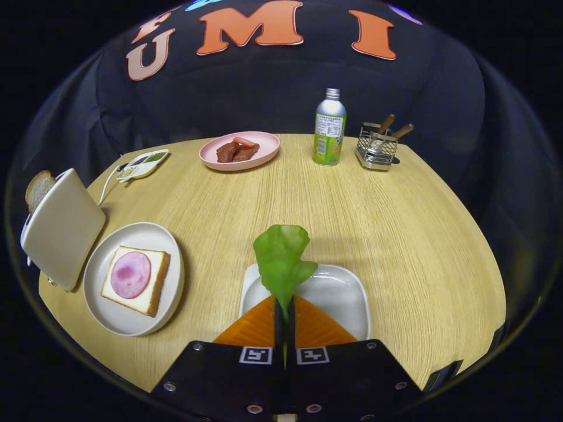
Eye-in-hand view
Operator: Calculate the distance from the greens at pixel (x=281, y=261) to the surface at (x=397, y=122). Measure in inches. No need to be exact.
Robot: About 29 in.
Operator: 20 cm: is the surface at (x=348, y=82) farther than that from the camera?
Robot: Yes.
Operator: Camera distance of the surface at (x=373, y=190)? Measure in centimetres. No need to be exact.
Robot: About 35 cm.
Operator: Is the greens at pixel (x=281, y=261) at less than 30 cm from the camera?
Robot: Yes.
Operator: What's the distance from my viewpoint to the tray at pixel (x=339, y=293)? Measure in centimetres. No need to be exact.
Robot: About 20 cm.
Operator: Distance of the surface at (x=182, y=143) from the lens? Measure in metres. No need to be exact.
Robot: About 0.61 m.
